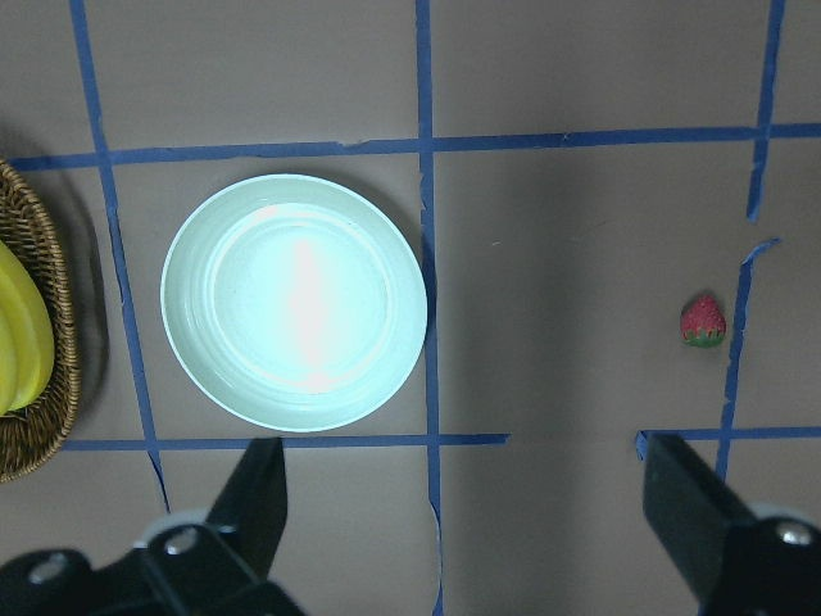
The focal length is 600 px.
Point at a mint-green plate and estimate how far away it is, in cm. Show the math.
Location: (295, 304)
Opposite edges: (198, 208), (388, 397)
Span in the image = √((388 − 198)² + (397 − 208)²) = 268 px
Real span ≈ 19.8 cm
Depth = focal length × real span ÷ span in the image = 600 × 19.8 ÷ 268 = 44.3 cm
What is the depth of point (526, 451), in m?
0.50
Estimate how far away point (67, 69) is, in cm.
42.6
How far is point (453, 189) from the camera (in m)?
0.44
